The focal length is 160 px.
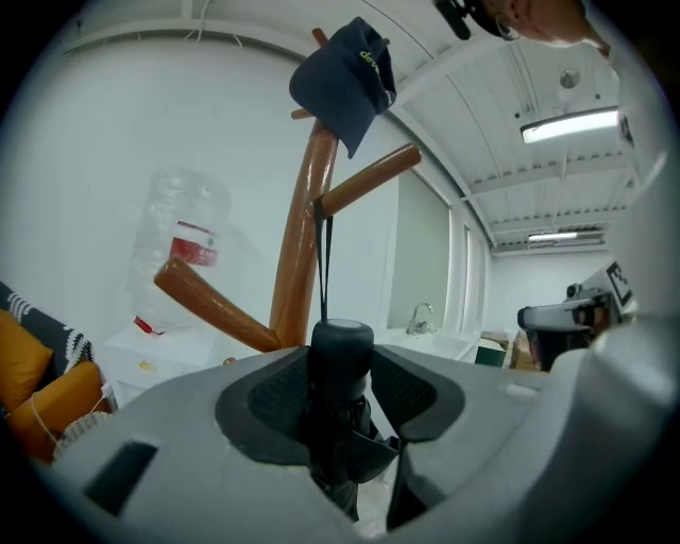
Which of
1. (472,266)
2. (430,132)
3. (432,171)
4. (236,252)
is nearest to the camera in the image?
(236,252)

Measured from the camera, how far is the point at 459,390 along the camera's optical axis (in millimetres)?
47

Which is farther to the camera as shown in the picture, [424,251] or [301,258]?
[424,251]

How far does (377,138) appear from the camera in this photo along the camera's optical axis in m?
1.11

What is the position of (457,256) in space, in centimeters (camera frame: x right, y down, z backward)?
(177.5, -18.1, -211.6)

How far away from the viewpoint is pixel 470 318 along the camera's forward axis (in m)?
2.56

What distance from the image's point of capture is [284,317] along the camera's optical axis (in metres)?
0.12

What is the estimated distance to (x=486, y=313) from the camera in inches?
119.12

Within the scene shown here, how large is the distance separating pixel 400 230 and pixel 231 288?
1.33m

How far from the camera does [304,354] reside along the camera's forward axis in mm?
98

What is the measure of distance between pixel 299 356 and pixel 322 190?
130 mm

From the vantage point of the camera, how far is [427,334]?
1.22 meters

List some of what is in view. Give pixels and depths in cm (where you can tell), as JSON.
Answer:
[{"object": "cap", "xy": [346, 81]}, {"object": "thin strap", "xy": [322, 266]}, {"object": "black folded umbrella", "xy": [340, 344], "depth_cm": 9.9}, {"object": "coat stand", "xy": [298, 243], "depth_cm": 12.1}, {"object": "water bottle", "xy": [181, 243]}]

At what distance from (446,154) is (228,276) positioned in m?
2.58

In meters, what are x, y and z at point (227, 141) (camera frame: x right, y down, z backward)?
(-0.529, -0.599, -0.546)

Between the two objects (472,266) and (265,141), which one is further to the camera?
(472,266)

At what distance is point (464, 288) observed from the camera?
245.6 centimetres
